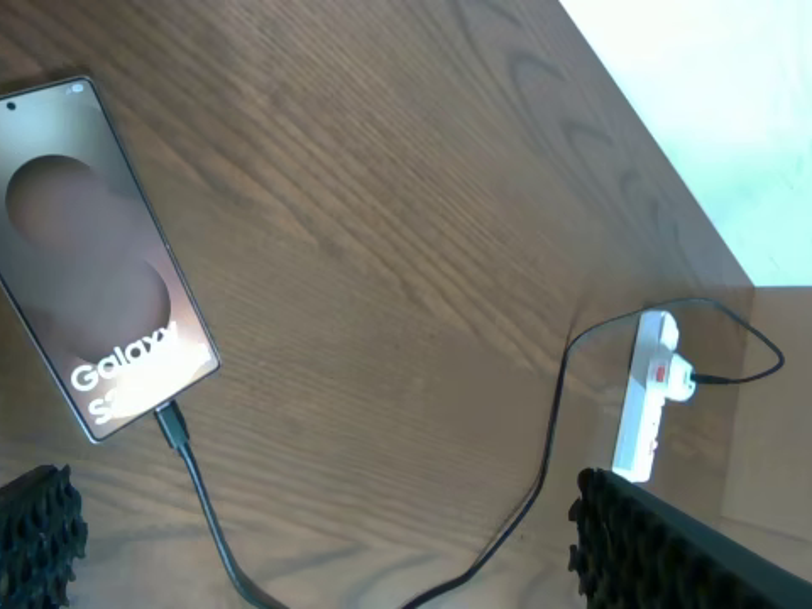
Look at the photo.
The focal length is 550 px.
Measured against the claw, the phone near (x=22, y=149) lies left.
Moving straight along its axis, the tool tip reaches the level of the phone near (x=22, y=149) after 0.176 m.
